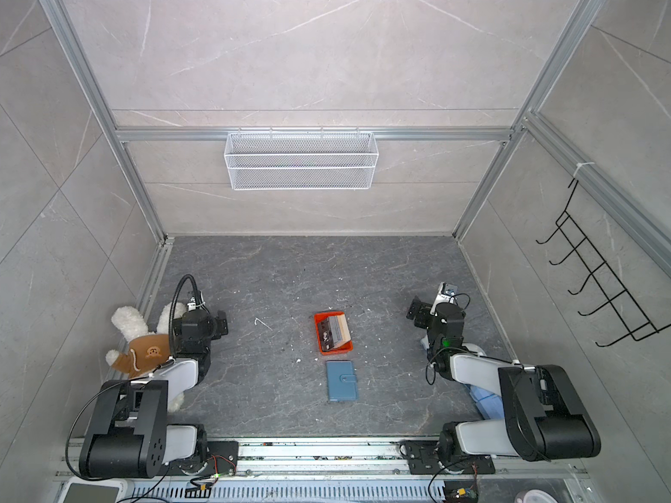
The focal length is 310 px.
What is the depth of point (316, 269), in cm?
112.5
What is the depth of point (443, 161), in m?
1.028
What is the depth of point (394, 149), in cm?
99.5
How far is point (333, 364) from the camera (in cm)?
89.7
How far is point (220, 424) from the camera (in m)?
0.805
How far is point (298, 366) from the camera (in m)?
0.901
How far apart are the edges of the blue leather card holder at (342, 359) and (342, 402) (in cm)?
11.4
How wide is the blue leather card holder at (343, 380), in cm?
8.7
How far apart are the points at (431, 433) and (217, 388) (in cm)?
57.0
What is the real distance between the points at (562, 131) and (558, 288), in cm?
40.4
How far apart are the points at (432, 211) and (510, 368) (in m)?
0.815
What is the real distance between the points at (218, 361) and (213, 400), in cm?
10.9
